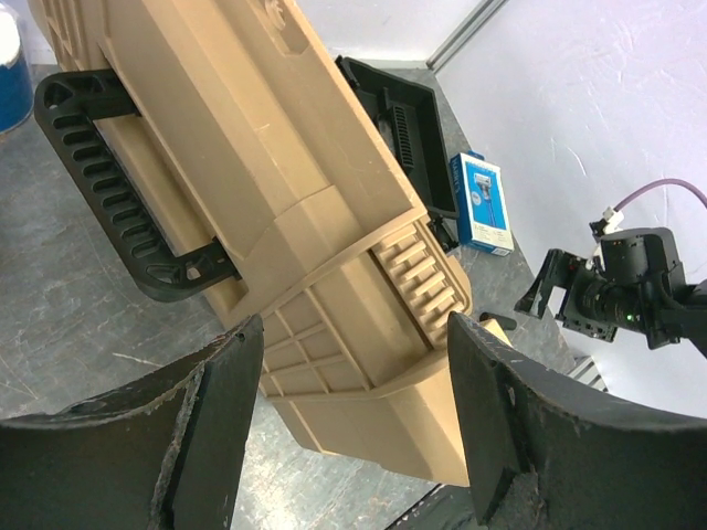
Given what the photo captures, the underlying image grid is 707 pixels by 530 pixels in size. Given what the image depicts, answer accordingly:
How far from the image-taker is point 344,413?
0.759 ft

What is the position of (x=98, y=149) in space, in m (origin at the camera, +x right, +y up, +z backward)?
(-0.142, 0.064, -0.233)

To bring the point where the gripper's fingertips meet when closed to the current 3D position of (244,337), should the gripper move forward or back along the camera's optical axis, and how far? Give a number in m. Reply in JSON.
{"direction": "back", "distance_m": 0.024}

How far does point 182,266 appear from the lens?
0.236 metres

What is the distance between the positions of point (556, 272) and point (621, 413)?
58.1 cm

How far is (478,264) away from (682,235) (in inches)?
13.17

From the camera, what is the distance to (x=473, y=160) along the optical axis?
87.1 cm

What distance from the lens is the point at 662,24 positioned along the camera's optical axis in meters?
0.668

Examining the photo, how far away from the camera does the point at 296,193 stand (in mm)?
181

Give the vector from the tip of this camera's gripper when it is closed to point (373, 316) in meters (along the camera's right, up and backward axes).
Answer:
(0.008, -0.001, -0.029)

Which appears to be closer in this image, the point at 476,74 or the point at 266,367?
the point at 266,367

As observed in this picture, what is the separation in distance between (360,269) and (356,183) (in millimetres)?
36

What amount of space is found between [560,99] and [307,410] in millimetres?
788

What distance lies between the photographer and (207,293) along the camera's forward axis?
333mm

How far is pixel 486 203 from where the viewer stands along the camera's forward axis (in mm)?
848

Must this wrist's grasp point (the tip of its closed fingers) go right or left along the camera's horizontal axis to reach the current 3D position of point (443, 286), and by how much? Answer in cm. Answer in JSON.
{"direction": "right", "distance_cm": 3.8}

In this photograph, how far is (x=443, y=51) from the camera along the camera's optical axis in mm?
957

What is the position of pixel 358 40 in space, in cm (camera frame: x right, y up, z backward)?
(-0.3, 42.2, -80.2)

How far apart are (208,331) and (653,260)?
518 millimetres

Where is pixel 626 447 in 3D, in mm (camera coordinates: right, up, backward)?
(31, -21, -49)

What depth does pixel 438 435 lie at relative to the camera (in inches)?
7.06

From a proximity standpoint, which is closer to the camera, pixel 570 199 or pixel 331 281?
pixel 331 281

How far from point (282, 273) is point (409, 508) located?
517 mm

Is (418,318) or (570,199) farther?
(570,199)

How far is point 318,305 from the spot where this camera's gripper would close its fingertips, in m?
0.038

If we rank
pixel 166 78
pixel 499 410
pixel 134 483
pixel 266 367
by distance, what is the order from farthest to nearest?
pixel 266 367 → pixel 166 78 → pixel 499 410 → pixel 134 483

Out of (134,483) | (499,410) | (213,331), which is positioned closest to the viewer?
(134,483)
